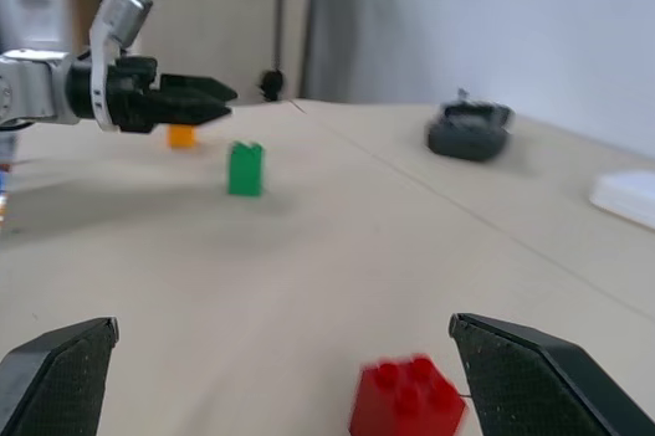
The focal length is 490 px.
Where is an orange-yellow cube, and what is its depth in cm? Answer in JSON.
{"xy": [187, 137], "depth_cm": 54.7}
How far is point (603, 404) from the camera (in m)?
0.064
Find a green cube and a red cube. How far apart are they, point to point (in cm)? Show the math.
Green cube: at (247, 155), depth ≈ 43.3 cm
Red cube: at (408, 408), depth ≈ 18.6 cm
Offset across the image ≈ 17.8 cm
Depth offset = 43.3 - 18.6 = 24.7 cm
Straight-line distance = sqrt(offset across the image^2 + depth offset^2) = sqrt(17.8^2 + 24.7^2) = 30.4 cm
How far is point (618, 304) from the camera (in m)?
0.322
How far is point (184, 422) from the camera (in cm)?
22.3
